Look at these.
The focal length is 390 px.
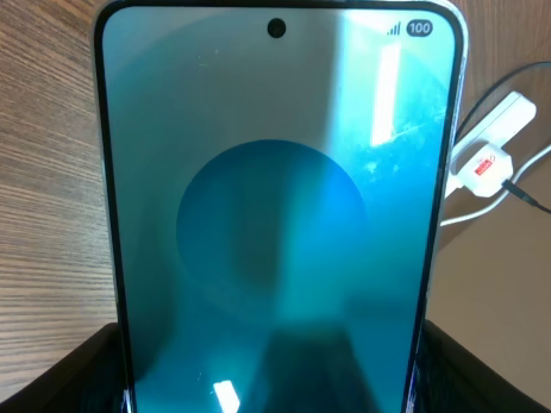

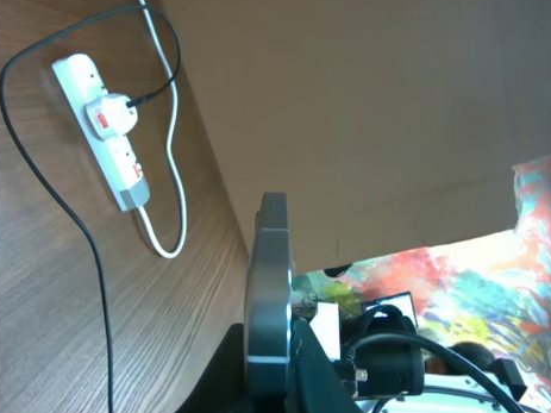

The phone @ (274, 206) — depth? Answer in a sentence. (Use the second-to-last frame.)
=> It's about 81mm away.
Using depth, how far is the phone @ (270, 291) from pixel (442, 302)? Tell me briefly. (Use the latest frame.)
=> approx 2801mm
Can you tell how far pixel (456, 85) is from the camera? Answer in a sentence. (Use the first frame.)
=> Pixel (456, 85) sits about 73mm away.
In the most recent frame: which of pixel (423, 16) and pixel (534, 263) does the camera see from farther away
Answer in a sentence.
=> Pixel (534, 263) is farther.
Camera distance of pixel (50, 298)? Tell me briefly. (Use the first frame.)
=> 233mm or so.
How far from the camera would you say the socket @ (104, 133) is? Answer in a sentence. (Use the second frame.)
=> The socket @ (104, 133) sits about 460mm away.
